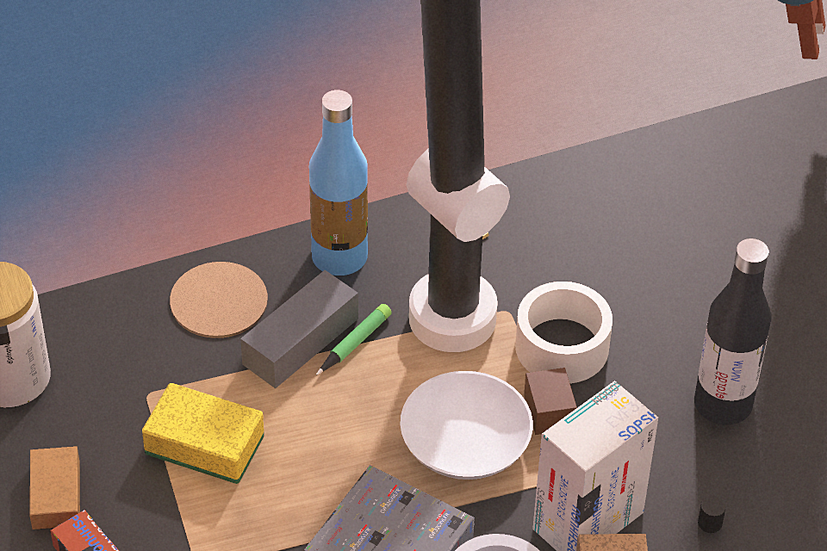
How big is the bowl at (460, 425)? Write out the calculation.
Physical size ≈ 13.0 cm
Edge pixels: (401, 425), (531, 425)
Size in the image = 531 - 401 = 130 px
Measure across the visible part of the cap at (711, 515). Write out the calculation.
Physical size ≈ 3.6 cm
Edge pixels: (708, 532), (715, 496)
Size in the image = √((715 - 708)² + (532 - 496)²) = 37 px
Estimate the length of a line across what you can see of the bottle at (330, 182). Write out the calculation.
Physical size ≈ 5.9 cm
Edge pixels: (309, 182), (367, 182)
Size in the image = 367 - 309 = 58 px
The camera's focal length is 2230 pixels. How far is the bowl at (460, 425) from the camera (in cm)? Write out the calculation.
Distance from the camera = focal length × physical size / size in the image = 2230 × 13.0 / 130 = 223.0 cm
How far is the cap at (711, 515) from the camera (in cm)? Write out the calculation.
Distance from the camera = focal length × physical size / size in the image = 2230 × 3.6 / 37 = 217.0 cm
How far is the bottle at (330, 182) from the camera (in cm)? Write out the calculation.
Distance from the camera = focal length × physical size / size in the image = 2230 × 5.9 / 58 = 226.8 cm
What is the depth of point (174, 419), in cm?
219.6
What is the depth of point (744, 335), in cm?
214.7
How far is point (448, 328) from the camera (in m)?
2.28
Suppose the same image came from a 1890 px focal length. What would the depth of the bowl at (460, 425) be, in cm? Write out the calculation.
Distance from the camera = focal length × physical size / size in the image = 1890 × 13.0 / 130 = 189.0 cm
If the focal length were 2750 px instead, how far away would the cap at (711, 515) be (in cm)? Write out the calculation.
Distance from the camera = focal length × physical size / size in the image = 2750 × 3.6 / 37 = 267.6 cm
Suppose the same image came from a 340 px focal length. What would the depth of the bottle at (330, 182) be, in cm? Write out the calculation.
Distance from the camera = focal length × physical size / size in the image = 340 × 5.9 / 58 = 34.6 cm
